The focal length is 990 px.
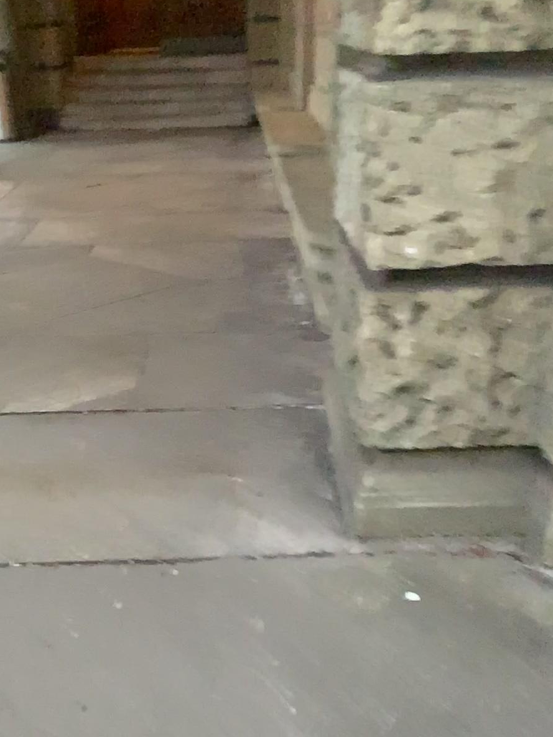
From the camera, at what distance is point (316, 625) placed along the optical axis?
95.8 inches

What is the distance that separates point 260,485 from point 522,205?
3.93 feet

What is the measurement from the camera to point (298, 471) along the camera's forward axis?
10.6 feet

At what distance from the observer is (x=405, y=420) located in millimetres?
2725

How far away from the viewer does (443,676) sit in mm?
2246

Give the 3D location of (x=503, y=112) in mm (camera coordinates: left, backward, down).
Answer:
(-538, -2406, -607)

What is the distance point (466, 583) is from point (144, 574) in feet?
2.81

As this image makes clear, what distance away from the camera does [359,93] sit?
247 cm

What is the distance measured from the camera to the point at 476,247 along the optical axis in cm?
254

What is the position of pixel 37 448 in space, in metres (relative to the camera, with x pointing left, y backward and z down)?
(0.83, -3.38, 0.27)

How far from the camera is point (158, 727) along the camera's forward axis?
208 centimetres

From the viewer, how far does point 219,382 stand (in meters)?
3.94

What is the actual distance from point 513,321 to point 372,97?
68cm

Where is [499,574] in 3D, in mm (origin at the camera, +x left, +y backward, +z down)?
(-590, -2639, 546)

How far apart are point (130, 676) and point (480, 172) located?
1.47 meters

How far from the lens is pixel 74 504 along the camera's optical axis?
300 centimetres
